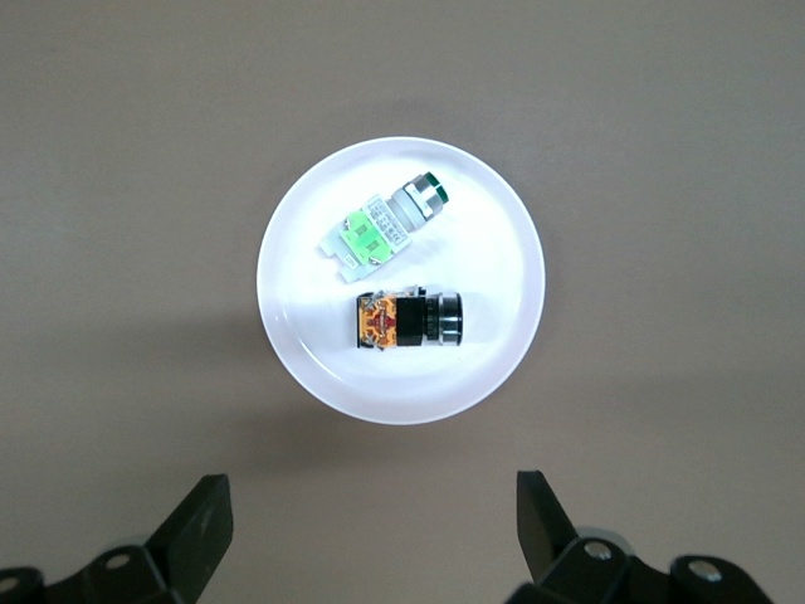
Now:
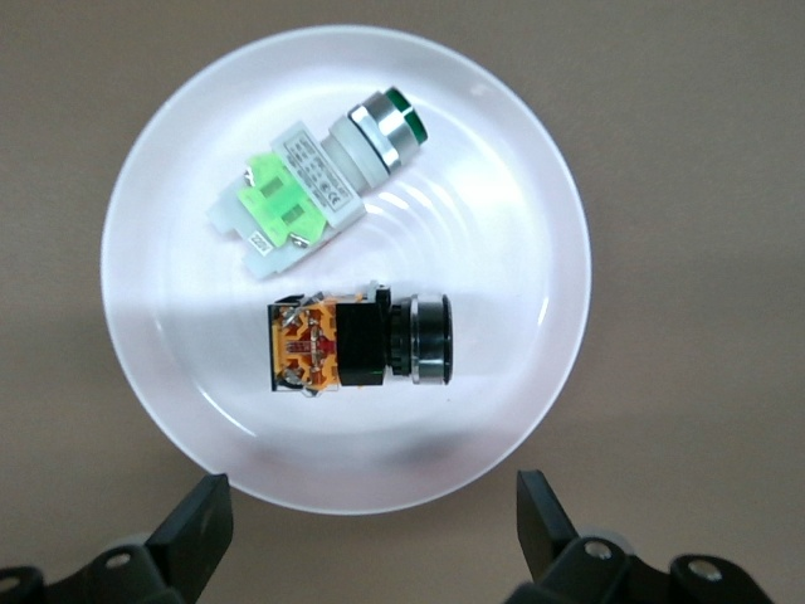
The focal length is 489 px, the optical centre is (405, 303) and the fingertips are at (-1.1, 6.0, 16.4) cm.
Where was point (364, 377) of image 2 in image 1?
[410, 341]
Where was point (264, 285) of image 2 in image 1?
[349, 285]
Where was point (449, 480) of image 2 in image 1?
[459, 404]
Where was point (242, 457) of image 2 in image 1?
[333, 389]
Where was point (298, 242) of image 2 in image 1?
[374, 261]
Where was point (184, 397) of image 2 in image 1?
[298, 353]
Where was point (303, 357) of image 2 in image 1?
[376, 329]
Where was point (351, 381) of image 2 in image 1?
[403, 343]
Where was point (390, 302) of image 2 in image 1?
[426, 297]
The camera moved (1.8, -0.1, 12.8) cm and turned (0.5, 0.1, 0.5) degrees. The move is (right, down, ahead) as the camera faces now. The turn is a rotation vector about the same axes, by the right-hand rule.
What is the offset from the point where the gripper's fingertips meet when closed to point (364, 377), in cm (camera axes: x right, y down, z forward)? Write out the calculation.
Same point in image 1: (410, 341)
Lens distortion: small
Corrected for the turn = (410, 341) rotated by (-0.5, -0.1, -0.5) degrees = (410, 345)
Disparity in x = 410 - 364 = 46 px
Pixels from centre = 410 - 405 = 5 px
Depth = (focal length * move right - pixels from centre * move ahead) / disparity = (489 * 1.8 - 5 * 12.8) / 46 = (880.2 - 64) / 46 = 816.2 / 46 = 17.7 cm
Right of the camera = (x - centre x) * depth / focal length = (364 - 405) * 17.7 / 489 = -1.5 cm
Down from the camera = (y - centre y) * depth / focal length = (377 - 303) * 17.7 / 489 = 2.7 cm
From the fingertips = (right, down, depth) - fingertips = (-1.5, 2.7, 17.7) - (-1.1, 6.0, 16.4) = (-0.4, -3.3, 1.3) cm
Between the fingers? no
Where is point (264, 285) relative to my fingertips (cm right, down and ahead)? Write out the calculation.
Same point in image 1: (349, 285)
Lens distortion: small
Corrected for the turn = (349, 285) rotated by (-0.5, -0.1, -0.5) degrees = (348, 290)
Disparity in x = 348 - 264 = 84 px
Pixels from centre = 348 - 405 = -57 px
Depth = (focal length * move right - pixels from centre * move ahead) / disparity = (489 * 1.8 - (-57) * 12.8) / 84 = (880.2 - (-729.6)) / 84 = 1609.8 / 84 = 19.2 cm
Right of the camera = (x - centre x) * depth / focal length = (264 - 405) * 19.2 / 489 = -5.5 cm
Down from the camera = (y - centre y) * depth / focal length = (285 - 303) * 19.2 / 489 = -0.7 cm
From the fingertips = (right, down, depth) - fingertips = (-5.5, -0.7, 19.2) - (-1.1, 6.0, 16.4) = (-4.4, -6.7, 2.8) cm
Between the fingers? no
